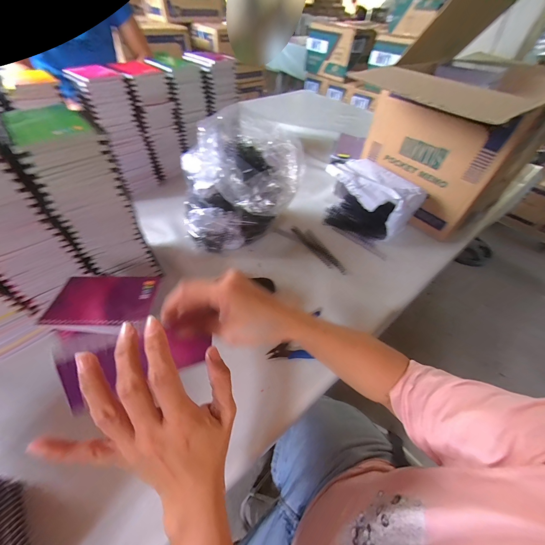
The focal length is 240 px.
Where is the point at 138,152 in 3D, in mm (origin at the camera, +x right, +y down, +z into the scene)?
(-356, -318, 644)

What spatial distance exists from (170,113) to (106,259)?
47.7 centimetres

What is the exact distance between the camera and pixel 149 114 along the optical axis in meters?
0.62

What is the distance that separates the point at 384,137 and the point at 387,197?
176mm

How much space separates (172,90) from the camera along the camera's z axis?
62.8 cm

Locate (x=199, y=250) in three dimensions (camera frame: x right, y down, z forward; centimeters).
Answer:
(-16.5, -4.8, 54.7)

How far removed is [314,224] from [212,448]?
1.719 feet

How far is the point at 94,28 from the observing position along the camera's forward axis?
0.76 m

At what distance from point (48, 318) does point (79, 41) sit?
959 mm

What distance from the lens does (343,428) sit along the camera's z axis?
0.47 metres

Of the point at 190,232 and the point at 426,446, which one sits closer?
the point at 426,446

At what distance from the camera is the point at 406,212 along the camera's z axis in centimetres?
53.3

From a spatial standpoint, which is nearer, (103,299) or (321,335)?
(321,335)

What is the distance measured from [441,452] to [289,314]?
0.20 metres

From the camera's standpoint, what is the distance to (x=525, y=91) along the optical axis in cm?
41.6

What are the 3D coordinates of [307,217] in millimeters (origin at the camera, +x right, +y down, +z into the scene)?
(92, -145, 636)

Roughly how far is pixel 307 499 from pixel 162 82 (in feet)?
3.06

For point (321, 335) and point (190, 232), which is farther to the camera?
point (190, 232)

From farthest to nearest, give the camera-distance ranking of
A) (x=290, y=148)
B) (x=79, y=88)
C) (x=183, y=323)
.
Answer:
1. (x=79, y=88)
2. (x=290, y=148)
3. (x=183, y=323)

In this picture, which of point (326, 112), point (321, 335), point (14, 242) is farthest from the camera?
point (326, 112)

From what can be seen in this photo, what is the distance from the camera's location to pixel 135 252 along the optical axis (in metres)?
0.43

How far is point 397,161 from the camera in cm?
58.7

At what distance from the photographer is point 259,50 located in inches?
63.94
